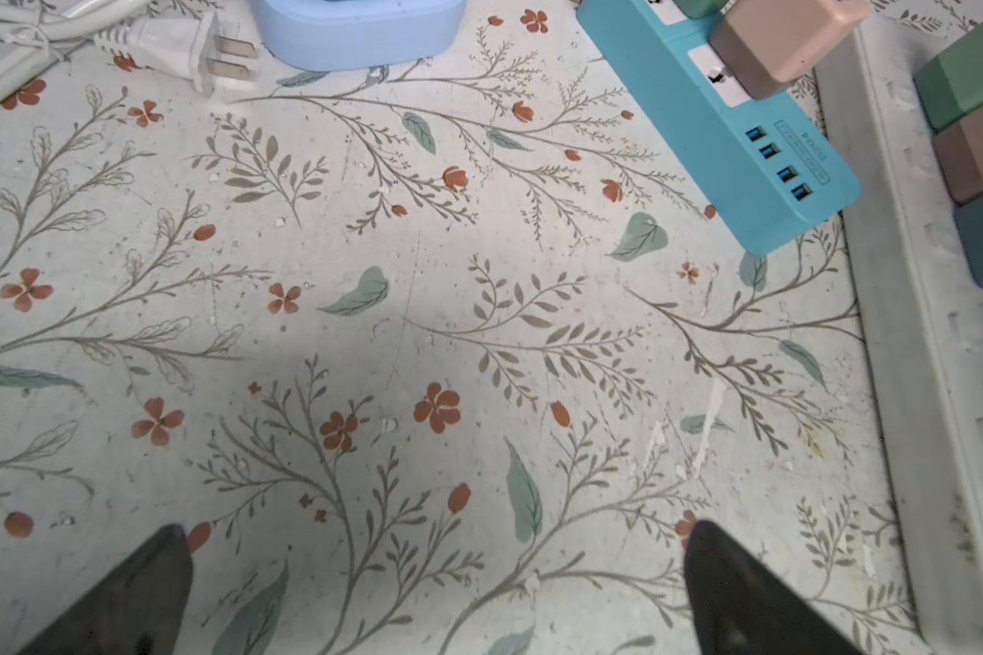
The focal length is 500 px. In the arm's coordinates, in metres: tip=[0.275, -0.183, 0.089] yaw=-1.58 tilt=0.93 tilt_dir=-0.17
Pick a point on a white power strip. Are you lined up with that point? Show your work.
White power strip: at (976, 373)
Spot straight below the gripper: (381, 542)
Error right in the picture ≈ 0.239 m
Error up in the picture ≈ 0.055 m
Picture right, in the arm's axes = (cos(yaw), sin(yaw)) = (cos(-1.58), sin(-1.58)) = (-0.009, -1.000)
Picture up, in the arm's axes = (-sin(yaw), cos(yaw)) = (1.000, -0.009)
Move = error right × picture right + error up × picture up = 0.239 × (-0.009, -1.000) + 0.055 × (1.000, -0.009) = (0.053, -0.239) m
Goal = tip + move = (0.275, -0.183) + (0.053, -0.239) = (0.328, -0.422) m
Distance to move = √(0.053² + (-0.239)²) = 0.245 m
Lined up (within 0.02 m)? 0.245 ≥ 0.02, so no
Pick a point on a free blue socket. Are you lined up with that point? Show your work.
Free blue socket: at (764, 163)
Spot straight below the gripper: (381, 542)
Error right in the picture ≈ 0.161 m
Error up in the picture ≈ 0.139 m
Picture right, in the arm's axes = (cos(yaw), sin(yaw)) = (cos(-1.58), sin(-1.58)) = (-0.009, -1.000)
Picture up, in the arm's axes = (-sin(yaw), cos(yaw)) = (1.000, -0.009)
Move = error right × picture right + error up × picture up = 0.161 × (-0.009, -1.000) + 0.139 × (1.000, -0.009) = (0.138, -0.162) m
Goal = tip + move = (0.275, -0.183) + (0.138, -0.162) = (0.413, -0.345) m
Distance to move = √(0.138² + (-0.162)²) = 0.213 m
Lined up (within 0.02 m)? 0.213 ≥ 0.02, so no
